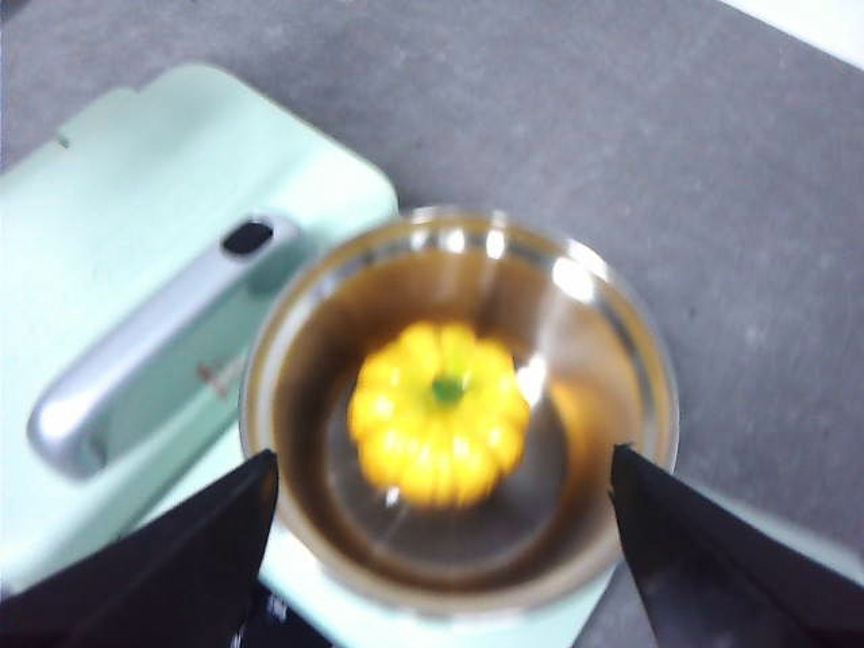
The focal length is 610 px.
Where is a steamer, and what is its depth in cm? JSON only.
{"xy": [459, 459], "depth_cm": 24.6}
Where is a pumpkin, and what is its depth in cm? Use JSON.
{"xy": [440, 412], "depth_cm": 25.1}
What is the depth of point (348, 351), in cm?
26.6
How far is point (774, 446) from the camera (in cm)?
36.0
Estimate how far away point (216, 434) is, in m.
0.290
